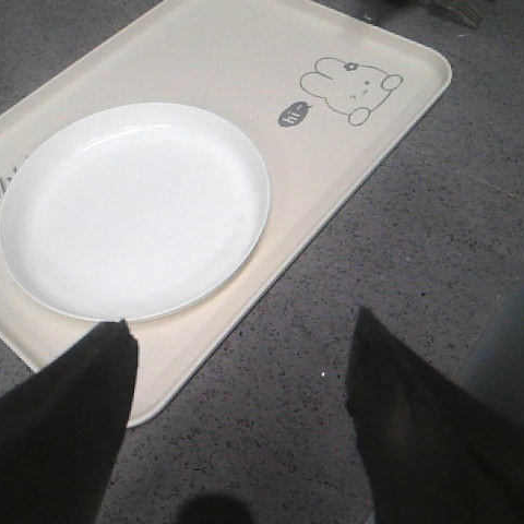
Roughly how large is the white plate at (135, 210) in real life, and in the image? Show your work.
True span: about 18.2 cm
Opposite edges: (1, 211), (268, 211)
Span in the image = 268 - 1 = 267 px
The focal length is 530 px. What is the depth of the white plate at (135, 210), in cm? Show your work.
Distance = focal length * true span / span in the image = 530 * 18.2 / 267 = 36.1 cm
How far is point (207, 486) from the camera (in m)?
0.281
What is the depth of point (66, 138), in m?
0.406
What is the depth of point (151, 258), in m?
0.357
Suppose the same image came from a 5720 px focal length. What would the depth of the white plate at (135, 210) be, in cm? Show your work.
Distance = focal length * true span / span in the image = 5720 * 18.2 / 267 = 389.9 cm
